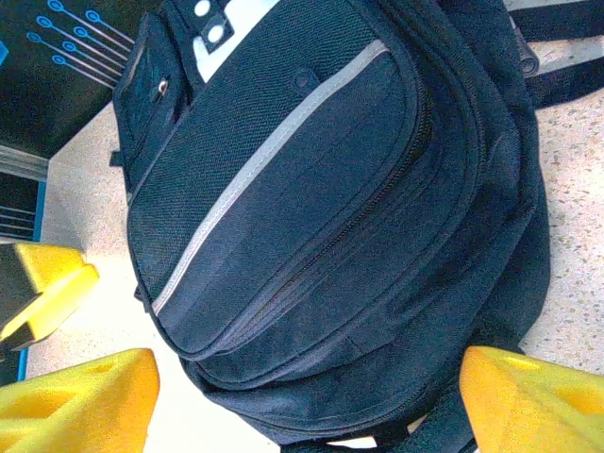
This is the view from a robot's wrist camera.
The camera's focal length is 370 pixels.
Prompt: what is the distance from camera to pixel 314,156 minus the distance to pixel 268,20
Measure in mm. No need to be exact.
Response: -43 millimetres

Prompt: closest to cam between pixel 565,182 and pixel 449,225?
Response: pixel 449,225

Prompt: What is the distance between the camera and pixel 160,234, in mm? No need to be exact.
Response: 263 millimetres

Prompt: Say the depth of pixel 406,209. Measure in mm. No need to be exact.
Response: 182 millimetres

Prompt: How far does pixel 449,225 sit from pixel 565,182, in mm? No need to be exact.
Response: 92 millimetres

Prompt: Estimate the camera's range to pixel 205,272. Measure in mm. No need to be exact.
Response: 229 millimetres

